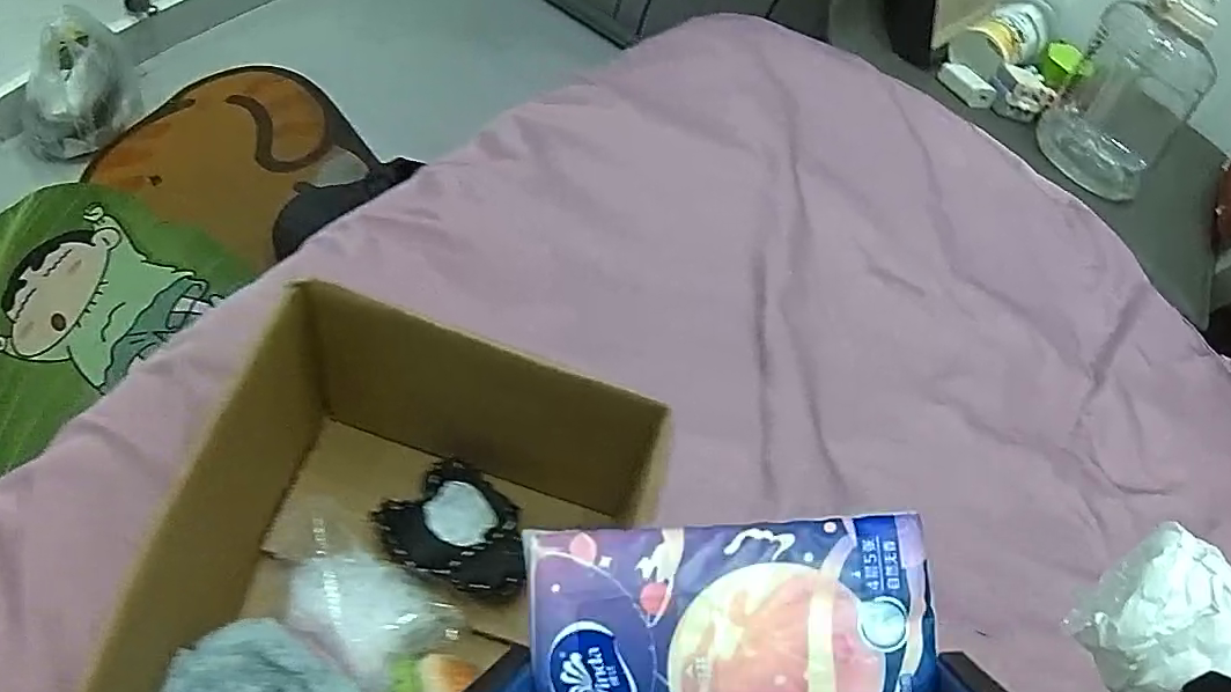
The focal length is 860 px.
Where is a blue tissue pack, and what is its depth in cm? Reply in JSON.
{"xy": [734, 663], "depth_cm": 13.7}
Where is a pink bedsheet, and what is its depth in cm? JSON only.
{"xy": [809, 293], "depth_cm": 48.1}
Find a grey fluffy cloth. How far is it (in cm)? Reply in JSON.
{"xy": [242, 686], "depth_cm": 24.0}
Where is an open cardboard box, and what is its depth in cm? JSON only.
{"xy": [589, 403], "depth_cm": 30.5}
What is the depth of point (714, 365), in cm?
44.0
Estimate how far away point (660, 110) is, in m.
0.521
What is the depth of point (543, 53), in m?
1.272
